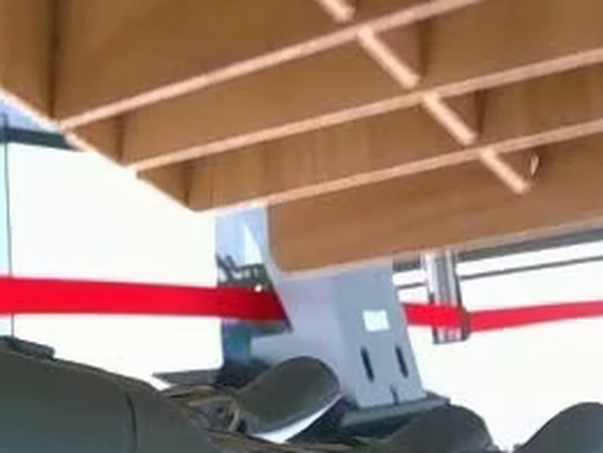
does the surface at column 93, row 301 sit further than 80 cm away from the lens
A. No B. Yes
B
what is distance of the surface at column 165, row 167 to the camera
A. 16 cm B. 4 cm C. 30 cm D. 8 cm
C
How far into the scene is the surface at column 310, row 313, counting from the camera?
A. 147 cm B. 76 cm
A
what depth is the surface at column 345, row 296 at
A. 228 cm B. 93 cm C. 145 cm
C
